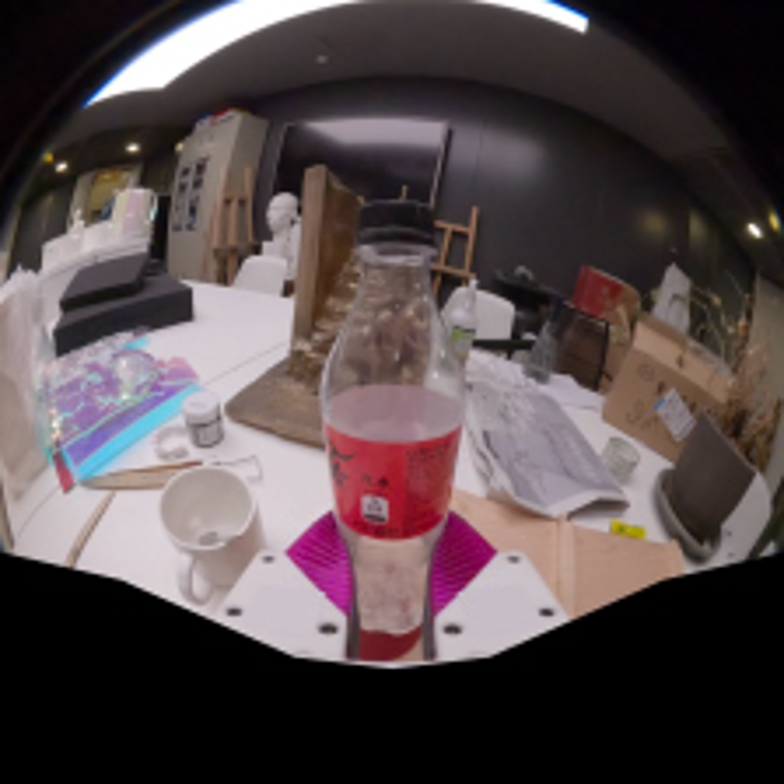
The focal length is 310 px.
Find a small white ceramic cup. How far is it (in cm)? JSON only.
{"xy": [211, 516], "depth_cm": 24.1}
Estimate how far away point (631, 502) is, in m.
0.390
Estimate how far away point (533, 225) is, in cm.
183.7
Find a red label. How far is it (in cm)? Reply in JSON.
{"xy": [383, 491], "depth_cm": 9.3}
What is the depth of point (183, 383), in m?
0.420
